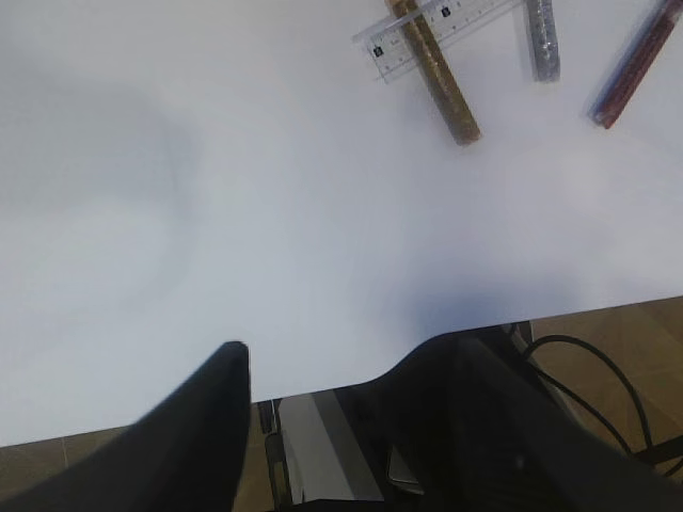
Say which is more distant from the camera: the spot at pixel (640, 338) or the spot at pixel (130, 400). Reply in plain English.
The spot at pixel (640, 338) is further.
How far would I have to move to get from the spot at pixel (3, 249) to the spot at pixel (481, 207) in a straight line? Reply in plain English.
roughly 294 mm
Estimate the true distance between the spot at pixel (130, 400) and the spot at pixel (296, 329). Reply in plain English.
~108 mm
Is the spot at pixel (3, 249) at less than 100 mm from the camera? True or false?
False.
